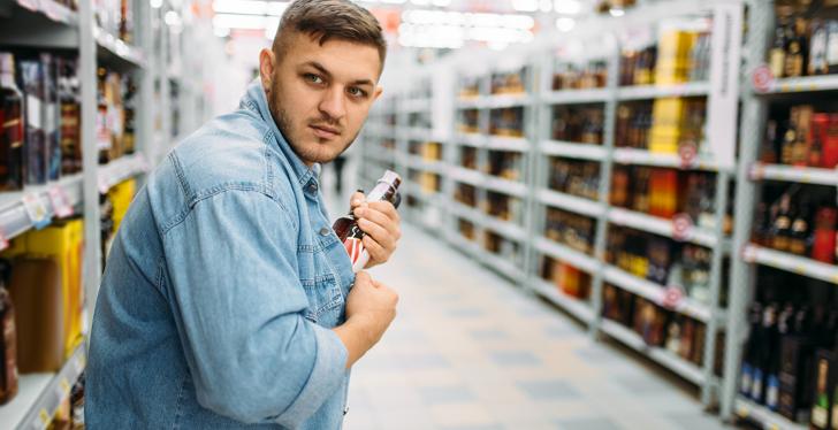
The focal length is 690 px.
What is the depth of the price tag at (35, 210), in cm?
148.9
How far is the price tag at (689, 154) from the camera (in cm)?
389.6
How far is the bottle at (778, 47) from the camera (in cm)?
330.5
